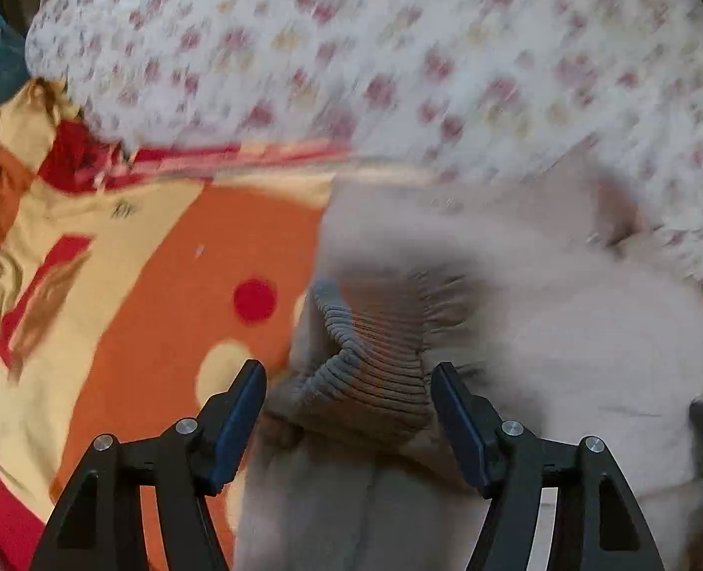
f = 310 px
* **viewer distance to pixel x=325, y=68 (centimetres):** 22.3
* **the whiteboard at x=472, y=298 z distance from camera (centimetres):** No whiteboard in this image
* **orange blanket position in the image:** x=117, y=317
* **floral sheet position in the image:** x=450, y=58
